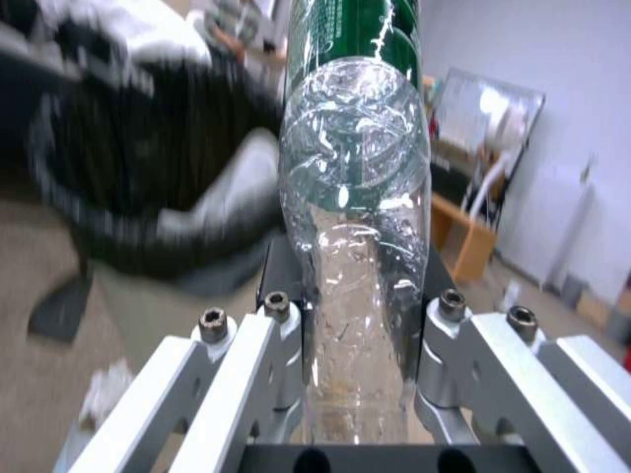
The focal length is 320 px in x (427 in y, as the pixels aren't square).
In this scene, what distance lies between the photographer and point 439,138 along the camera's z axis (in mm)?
3266

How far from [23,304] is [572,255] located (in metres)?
4.786

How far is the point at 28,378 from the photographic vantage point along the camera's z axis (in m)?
0.579

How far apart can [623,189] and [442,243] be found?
2.910m

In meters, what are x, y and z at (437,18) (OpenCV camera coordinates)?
(1.935, -2.615, 5.056)

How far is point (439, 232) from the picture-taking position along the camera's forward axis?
2.021m

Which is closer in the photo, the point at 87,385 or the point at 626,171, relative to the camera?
the point at 87,385

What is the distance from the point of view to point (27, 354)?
0.613 metres

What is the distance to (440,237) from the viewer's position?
2052 millimetres

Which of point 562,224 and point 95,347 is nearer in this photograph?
point 95,347

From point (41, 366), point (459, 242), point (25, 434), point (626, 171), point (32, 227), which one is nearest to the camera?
point (25, 434)

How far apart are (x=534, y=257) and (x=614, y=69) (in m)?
1.770

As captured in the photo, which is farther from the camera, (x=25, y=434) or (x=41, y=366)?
(x=41, y=366)

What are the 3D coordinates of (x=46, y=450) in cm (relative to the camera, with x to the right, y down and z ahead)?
(-42.4, 25.2, 50.4)

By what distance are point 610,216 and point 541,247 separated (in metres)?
0.676

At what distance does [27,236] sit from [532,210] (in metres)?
4.681

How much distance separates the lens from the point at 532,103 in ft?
13.298

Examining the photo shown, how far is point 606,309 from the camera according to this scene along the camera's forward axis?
3.339 metres

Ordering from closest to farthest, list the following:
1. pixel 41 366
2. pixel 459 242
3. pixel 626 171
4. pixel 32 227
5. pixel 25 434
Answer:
1. pixel 25 434
2. pixel 41 366
3. pixel 32 227
4. pixel 459 242
5. pixel 626 171

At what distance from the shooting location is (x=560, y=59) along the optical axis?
3.978 metres

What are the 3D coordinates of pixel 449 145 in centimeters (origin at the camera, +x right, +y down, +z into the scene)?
(133.4, -68.8, 318.5)

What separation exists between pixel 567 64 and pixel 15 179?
5187 millimetres

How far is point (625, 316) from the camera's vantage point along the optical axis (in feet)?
9.879
